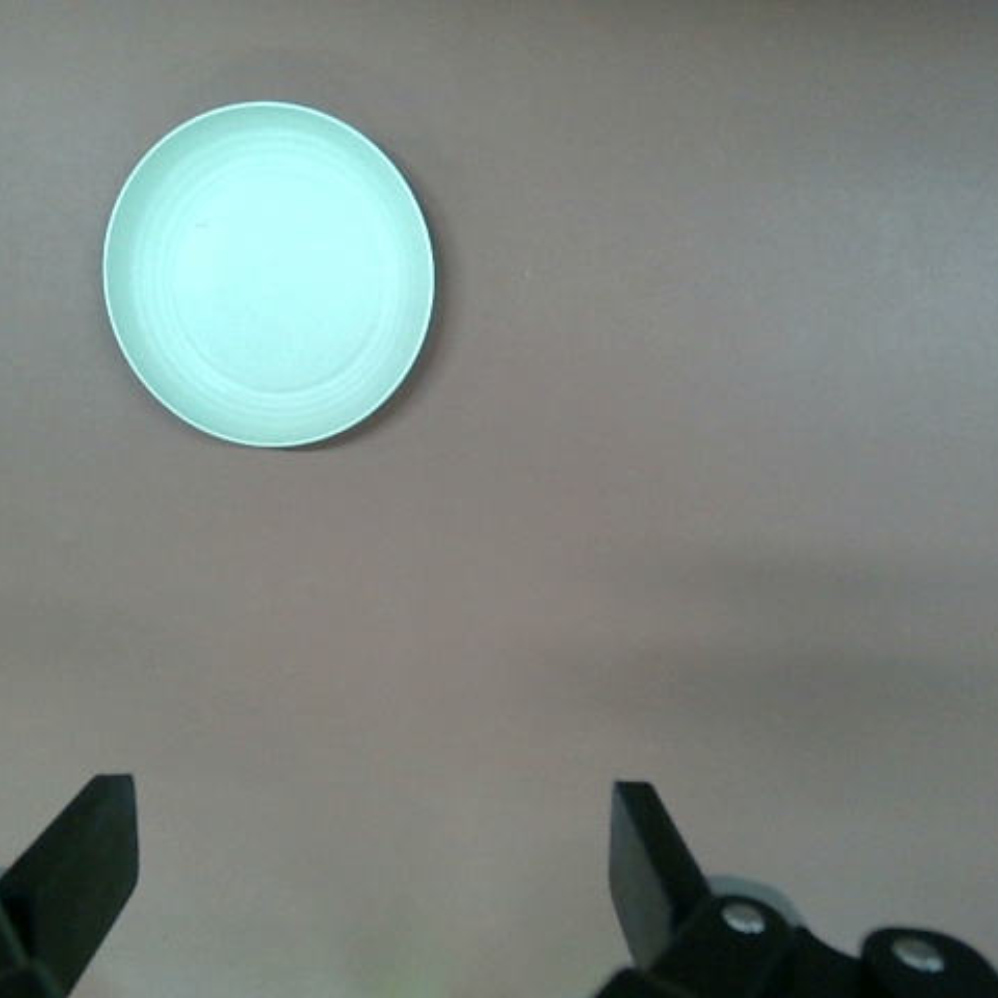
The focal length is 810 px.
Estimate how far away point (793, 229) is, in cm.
54.4
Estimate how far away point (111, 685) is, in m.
0.63
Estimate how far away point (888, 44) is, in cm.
52.1
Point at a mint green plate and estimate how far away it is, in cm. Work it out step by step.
Pixel: (269, 250)
Edge pixels: (269, 102), (269, 445)
Span in the image = 445 - 102 = 343 px
Real span ≈ 23.0 cm
Depth = focal length × real span / span in the image = 810 × 23.0 / 343 = 54.3 cm
